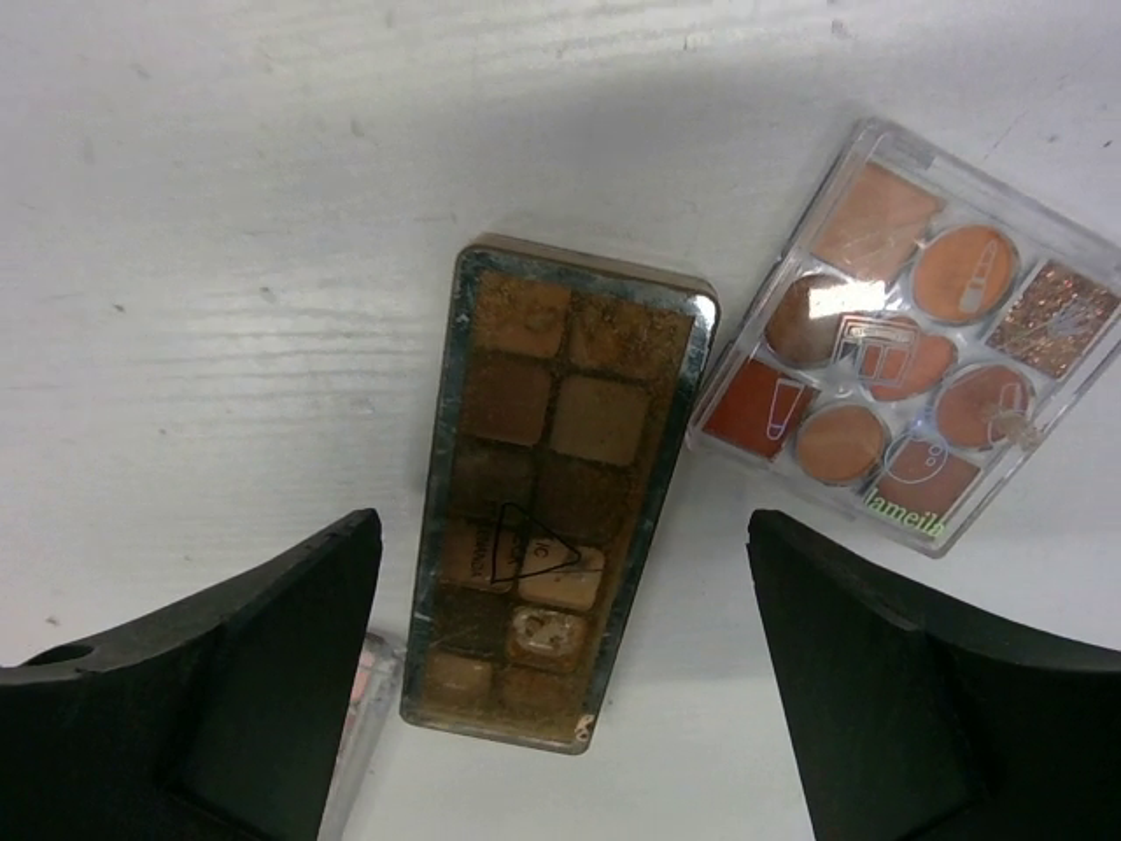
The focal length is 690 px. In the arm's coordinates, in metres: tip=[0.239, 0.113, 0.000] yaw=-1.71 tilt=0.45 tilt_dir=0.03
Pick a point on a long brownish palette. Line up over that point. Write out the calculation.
Long brownish palette: at (557, 586)
Going straight down, the gripper lands at: (562, 516)
Error right in the picture ~ -0.001 m
Error up in the picture ~ -0.019 m
Picture right, in the arm's axes = (cos(yaw), sin(yaw)) = (cos(-1.71), sin(-1.71)) = (-0.139, -0.990)
Picture up, in the arm's axes = (-sin(yaw), cos(yaw)) = (0.990, -0.139)
Move = error right * picture right + error up * picture up = -0.001 * (-0.139, -0.990) + (-0.019) * (0.990, -0.139) = (-0.019, 0.004) m
Goal = tip + move = (0.239, 0.113) + (-0.019, 0.004) = (0.220, 0.117) m
Distance to move = sqrt((-0.019)**2 + 0.004**2) = 0.019 m
Lined up to begin with (within 0.02 m)? 0.019 < 0.02, so yes
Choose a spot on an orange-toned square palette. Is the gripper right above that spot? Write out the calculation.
Orange-toned square palette: at (913, 333)
Going straight down, the gripper lands at: (562, 516)
Error right in the picture ~ 0.071 m
Error up in the picture ~ 0.042 m
Picture right, in the arm's axes = (cos(yaw), sin(yaw)) = (cos(-1.71), sin(-1.71)) = (-0.139, -0.990)
Picture up, in the arm's axes = (-sin(yaw), cos(yaw)) = (0.990, -0.139)
Move = error right * picture right + error up * picture up = 0.071 * (-0.139, -0.990) + 0.042 * (0.990, -0.139) = (0.032, -0.076) m
Goal = tip + move = (0.239, 0.113) + (0.032, -0.076) = (0.271, 0.037) m
Distance to move = sqrt(0.032**2 + (-0.076)**2) = 0.082 m
Lined up (within 0.02 m)? 0.082 >= 0.02, so no
